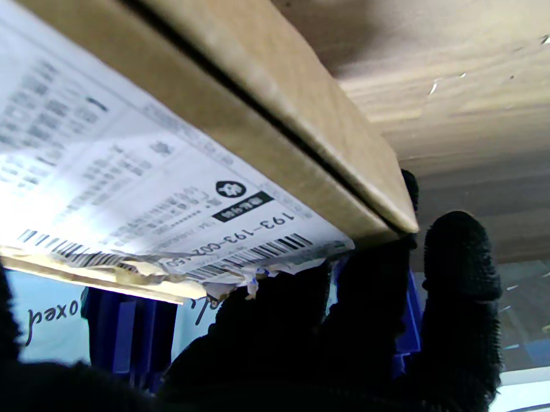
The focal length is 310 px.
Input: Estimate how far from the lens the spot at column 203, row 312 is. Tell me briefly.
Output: About 25 centimeters from the camera.
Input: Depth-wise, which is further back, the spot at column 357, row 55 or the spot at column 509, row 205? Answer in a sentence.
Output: I'd go with the spot at column 509, row 205.
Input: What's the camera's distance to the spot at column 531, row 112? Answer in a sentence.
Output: The depth is 16 centimeters.
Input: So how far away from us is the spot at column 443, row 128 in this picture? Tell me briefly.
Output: 17 centimeters, roughly.
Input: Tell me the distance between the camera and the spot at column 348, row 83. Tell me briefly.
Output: Roughly 14 centimeters.
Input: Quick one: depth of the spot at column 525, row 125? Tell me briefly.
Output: 17 centimeters or so.
